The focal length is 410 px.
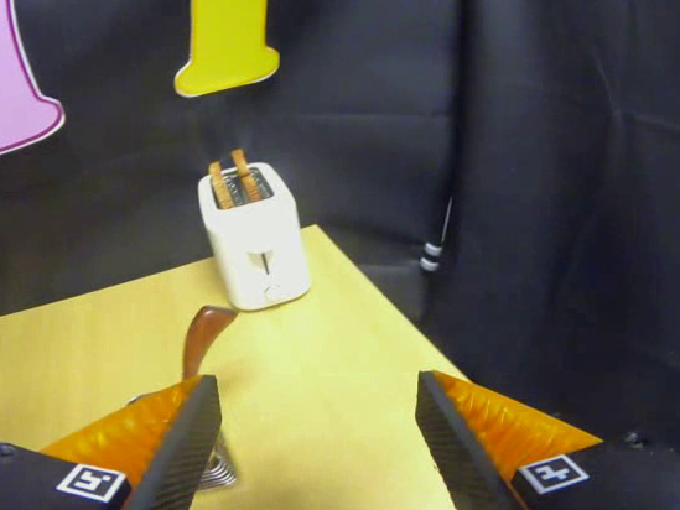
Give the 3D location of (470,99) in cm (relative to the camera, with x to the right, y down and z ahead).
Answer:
(22.8, -29.2, 60.6)

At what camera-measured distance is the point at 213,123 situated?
55.7cm

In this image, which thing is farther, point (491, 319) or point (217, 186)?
point (491, 319)

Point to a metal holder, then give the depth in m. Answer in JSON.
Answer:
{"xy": [218, 471], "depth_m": 0.307}

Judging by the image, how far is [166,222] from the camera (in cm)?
62.1

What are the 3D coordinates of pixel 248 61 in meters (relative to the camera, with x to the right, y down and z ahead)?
(-0.130, -0.321, 0.509)

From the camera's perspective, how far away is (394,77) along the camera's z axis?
59.3 centimetres

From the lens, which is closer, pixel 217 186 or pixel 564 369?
pixel 217 186

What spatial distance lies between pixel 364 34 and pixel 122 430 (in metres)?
0.639

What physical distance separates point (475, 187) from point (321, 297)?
0.344m

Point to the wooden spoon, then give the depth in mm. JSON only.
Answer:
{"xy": [204, 336], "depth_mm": 308}

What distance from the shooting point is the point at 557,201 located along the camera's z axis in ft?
1.832

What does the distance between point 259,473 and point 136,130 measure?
519 millimetres

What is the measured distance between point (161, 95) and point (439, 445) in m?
0.551

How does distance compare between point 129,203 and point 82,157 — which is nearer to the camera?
point 82,157

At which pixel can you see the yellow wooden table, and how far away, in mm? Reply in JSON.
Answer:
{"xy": [323, 503], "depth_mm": 324}

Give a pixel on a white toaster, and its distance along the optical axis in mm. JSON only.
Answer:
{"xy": [255, 245], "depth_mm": 513}

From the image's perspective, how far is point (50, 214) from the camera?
48.0 centimetres

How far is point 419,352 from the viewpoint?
1.595 ft

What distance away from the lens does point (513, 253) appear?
657 mm

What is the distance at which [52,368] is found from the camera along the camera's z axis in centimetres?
46.6
